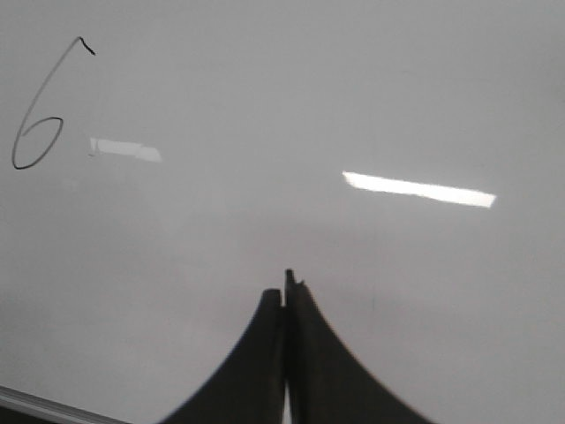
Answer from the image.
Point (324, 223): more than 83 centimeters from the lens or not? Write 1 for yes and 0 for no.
0
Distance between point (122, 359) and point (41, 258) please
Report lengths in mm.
approximately 126 millimeters
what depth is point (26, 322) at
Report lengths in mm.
approximately 426 millimeters
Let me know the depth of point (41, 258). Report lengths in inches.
approximately 16.7 inches
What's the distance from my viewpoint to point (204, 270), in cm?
approximately 38.7 centimeters
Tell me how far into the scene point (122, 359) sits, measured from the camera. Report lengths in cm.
approximately 40.3 centimeters
